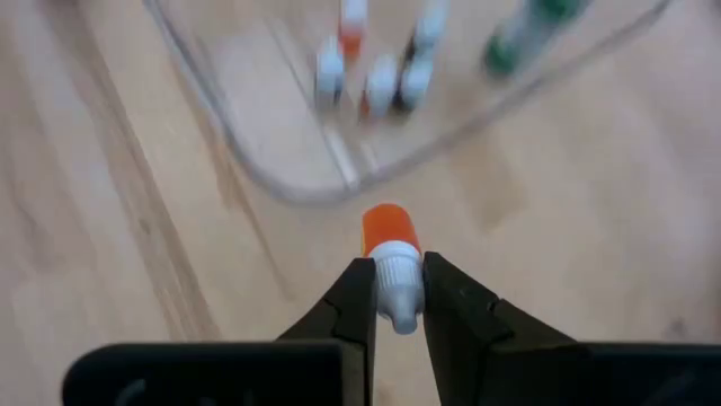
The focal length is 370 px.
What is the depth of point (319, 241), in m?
0.245
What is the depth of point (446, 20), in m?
0.307
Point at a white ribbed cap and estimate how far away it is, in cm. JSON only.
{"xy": [397, 255], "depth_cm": 10.4}
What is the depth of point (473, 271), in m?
0.260
